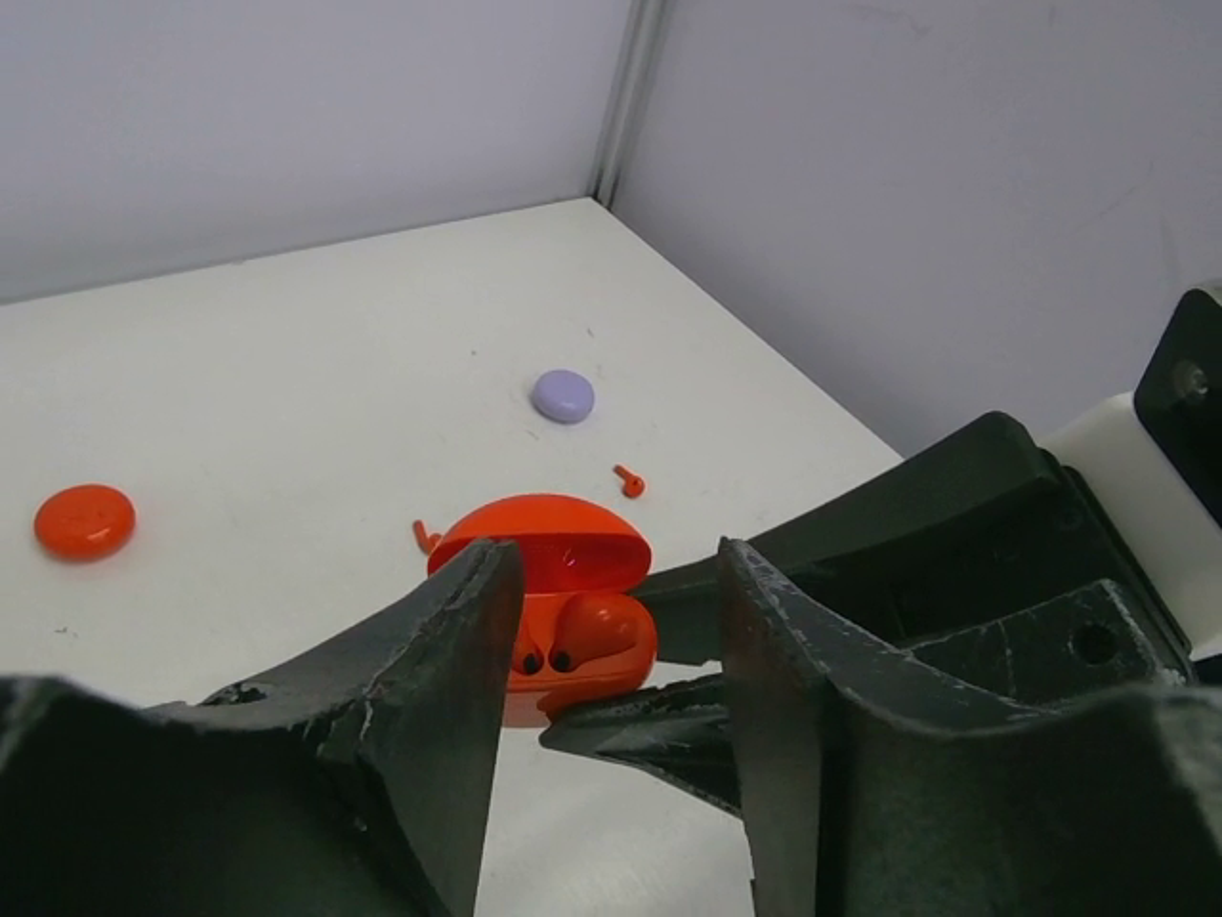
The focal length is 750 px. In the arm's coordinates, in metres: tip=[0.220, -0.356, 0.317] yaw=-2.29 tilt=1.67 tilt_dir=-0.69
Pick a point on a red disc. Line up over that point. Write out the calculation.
Red disc: pixel (86, 520)
Spot straight below the gripper: (595, 596)
Error right in the image ~ -0.241 m
Error up in the image ~ 0.186 m
Image right, in the arm's axes = (cos(yaw), sin(yaw)) = (cos(-2.29), sin(-2.29)) = (-0.659, -0.752)
Image up, in the arm's axes = (-sin(yaw), cos(yaw)) = (0.752, -0.659)
Move = error right * image right + error up * image up = -0.241 * (-0.659, -0.752) + 0.186 * (0.752, -0.659) = (0.299, 0.059) m
New position = tip + move = (0.220, -0.356) + (0.299, 0.059) = (0.519, -0.297) m
Length of the move = sqrt(0.299**2 + 0.059**2) = 0.305 m
Lined up to begin with (within 0.02 m)? 0.305 >= 0.02, so no
